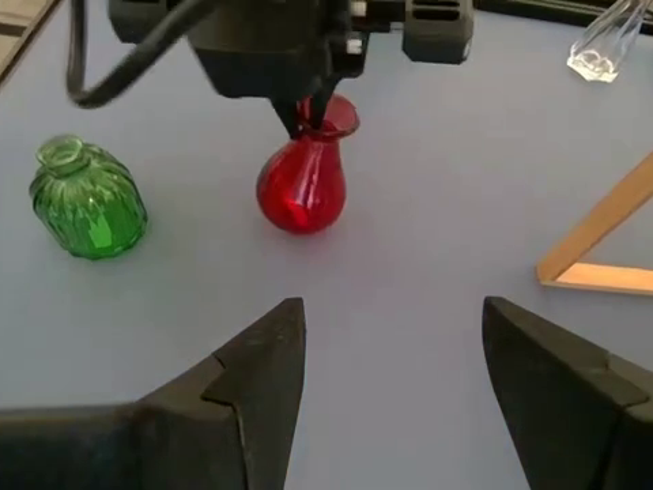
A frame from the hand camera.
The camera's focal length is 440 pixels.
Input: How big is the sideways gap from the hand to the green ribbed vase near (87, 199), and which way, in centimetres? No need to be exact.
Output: left 18
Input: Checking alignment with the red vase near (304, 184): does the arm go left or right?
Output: left
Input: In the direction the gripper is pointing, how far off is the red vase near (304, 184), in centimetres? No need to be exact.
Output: 19
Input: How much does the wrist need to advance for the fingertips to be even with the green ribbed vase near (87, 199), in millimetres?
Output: 177
